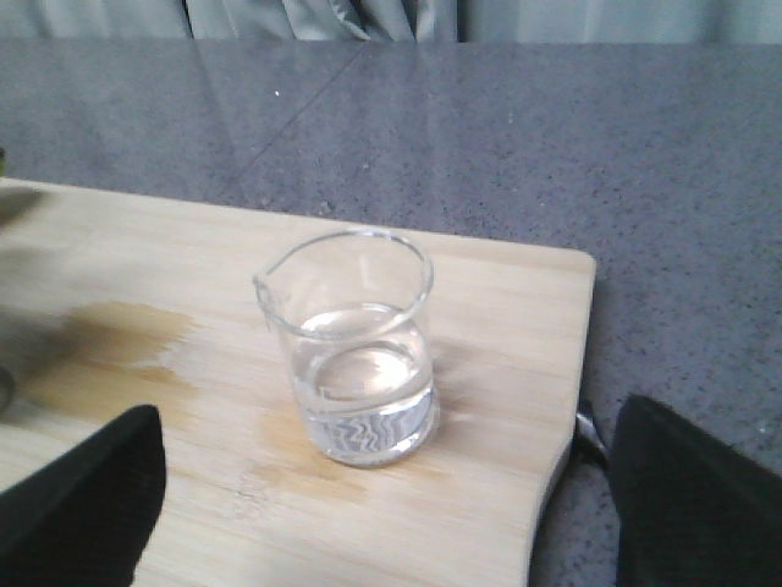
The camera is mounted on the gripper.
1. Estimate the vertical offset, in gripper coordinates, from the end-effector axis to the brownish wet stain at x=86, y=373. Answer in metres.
It's 0.043 metres down.
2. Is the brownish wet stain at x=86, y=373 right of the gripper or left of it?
Should be left.
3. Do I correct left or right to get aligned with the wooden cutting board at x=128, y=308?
For the wooden cutting board at x=128, y=308, it's left.
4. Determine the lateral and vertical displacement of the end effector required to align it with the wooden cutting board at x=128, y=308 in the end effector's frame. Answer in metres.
Move 0.114 metres left and 0.032 metres down.
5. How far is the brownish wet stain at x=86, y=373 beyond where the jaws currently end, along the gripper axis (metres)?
The brownish wet stain at x=86, y=373: 0.107 metres.
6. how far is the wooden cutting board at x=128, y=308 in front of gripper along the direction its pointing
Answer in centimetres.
It's 14.2 centimetres.
